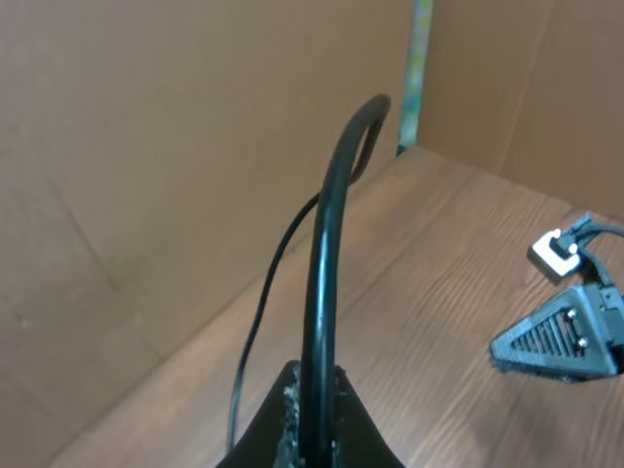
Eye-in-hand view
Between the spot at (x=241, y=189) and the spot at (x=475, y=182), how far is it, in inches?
21.5 inches.

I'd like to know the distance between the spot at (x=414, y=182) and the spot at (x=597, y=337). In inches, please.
26.7 inches.

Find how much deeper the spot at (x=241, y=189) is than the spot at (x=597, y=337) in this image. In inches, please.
14.0 inches.

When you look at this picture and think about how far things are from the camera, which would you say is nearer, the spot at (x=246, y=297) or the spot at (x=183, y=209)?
The spot at (x=183, y=209).

